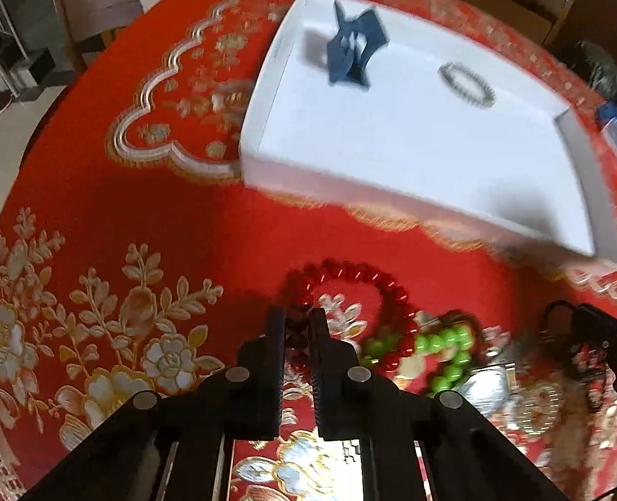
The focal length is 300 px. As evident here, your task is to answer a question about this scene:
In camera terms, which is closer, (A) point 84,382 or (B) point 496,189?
(A) point 84,382

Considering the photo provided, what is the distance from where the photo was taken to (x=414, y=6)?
0.29m

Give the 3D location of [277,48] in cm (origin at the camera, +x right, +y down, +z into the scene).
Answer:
(-1.9, -13.5, 16.6)

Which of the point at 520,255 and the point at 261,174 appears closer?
the point at 261,174

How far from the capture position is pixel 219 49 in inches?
7.81

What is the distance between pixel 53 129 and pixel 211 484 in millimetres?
253

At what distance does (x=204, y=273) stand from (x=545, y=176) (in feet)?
0.96

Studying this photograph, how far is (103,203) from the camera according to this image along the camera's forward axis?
0.14m

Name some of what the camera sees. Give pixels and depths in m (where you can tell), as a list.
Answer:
- red bead bracelet (375, 281)
- metal watch (492, 378): 0.127 m
- white tray (395, 201): 0.146 m
- blue stand (354, 49): 0.171 m
- green bead bracelet (444, 347)
- silver bracelet (467, 83)

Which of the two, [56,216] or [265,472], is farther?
[56,216]

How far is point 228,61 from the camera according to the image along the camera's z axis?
0.19 metres

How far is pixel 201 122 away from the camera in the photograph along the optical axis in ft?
0.56

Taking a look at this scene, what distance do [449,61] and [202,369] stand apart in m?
0.34

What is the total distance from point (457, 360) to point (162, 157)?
0.669ft

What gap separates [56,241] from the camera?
131 mm

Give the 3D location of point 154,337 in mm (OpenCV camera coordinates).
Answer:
(-74, 42, 127)

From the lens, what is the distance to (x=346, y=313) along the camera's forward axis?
14.5 cm

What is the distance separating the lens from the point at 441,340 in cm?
13.7
